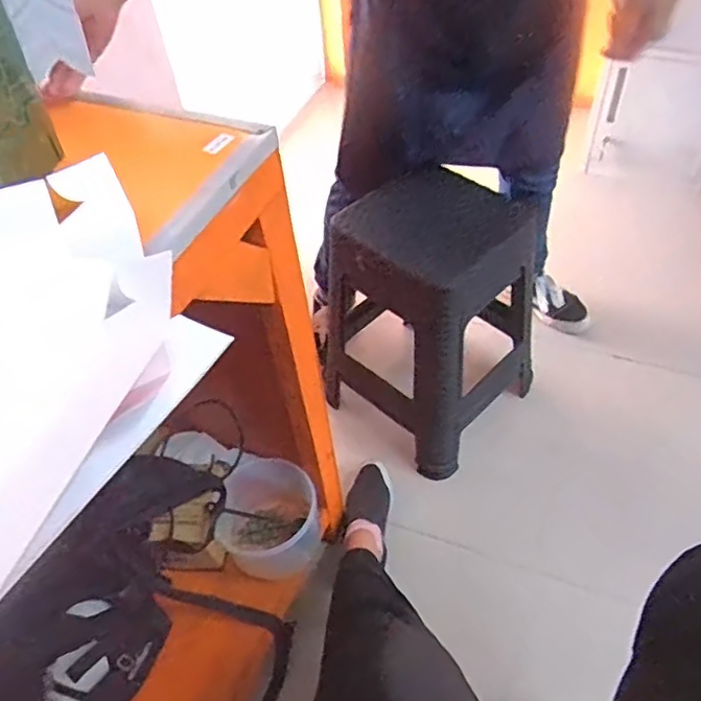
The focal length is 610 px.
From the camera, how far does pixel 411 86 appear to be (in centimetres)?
110.5

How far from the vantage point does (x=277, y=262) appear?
2.259 feet

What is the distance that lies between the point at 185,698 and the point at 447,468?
2.075ft

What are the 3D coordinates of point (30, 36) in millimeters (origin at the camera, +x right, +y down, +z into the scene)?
(-264, -261, 533)

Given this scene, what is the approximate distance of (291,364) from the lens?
0.81 metres

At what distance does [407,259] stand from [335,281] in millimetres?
203

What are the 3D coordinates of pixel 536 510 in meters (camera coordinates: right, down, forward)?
(0.380, 0.325, 1.224)

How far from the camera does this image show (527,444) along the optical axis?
1260 millimetres

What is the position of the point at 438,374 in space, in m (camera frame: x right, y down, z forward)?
(0.173, 0.047, 1.185)

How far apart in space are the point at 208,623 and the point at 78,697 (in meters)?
0.20

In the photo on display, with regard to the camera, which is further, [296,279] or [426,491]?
[426,491]

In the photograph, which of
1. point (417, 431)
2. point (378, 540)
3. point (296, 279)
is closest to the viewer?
point (296, 279)

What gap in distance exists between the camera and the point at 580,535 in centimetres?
121.7

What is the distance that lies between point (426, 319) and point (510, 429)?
1.096ft

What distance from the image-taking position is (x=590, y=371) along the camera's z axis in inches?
59.65

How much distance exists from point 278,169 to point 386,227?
0.69m

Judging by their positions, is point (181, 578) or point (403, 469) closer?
point (181, 578)

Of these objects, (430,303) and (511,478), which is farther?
(511,478)

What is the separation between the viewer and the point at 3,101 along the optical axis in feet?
1.69

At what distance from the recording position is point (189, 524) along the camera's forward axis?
0.96 metres

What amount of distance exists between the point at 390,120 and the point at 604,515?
894mm

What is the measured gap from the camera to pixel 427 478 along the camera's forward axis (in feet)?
4.28

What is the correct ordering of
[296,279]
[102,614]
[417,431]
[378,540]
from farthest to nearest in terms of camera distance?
[417,431]
[378,540]
[102,614]
[296,279]
